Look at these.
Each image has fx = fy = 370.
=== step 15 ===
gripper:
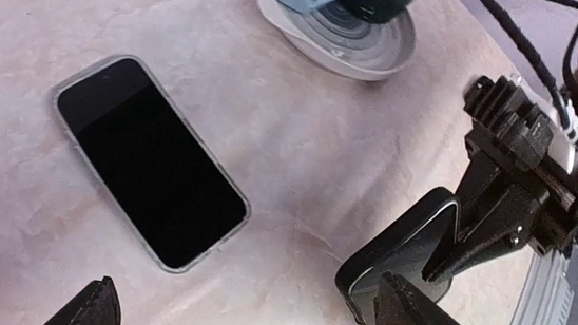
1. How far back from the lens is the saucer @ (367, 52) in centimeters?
Approximately 35.9 cm.
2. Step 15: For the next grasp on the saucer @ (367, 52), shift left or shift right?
Right.
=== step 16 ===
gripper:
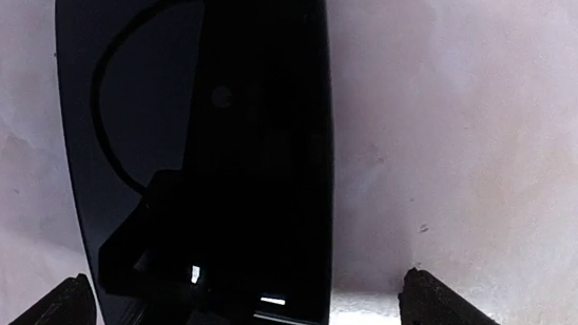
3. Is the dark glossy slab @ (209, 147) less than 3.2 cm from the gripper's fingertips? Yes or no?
No.
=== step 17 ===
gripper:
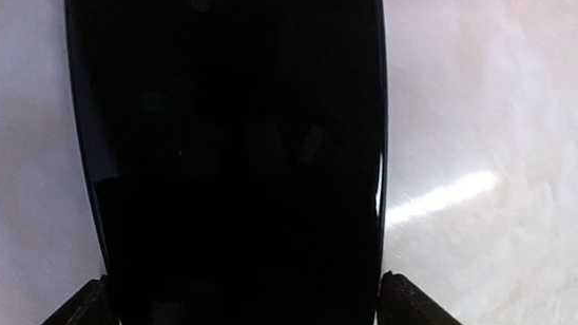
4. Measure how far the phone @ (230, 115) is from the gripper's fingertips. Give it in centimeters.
Approximately 5.2 cm.
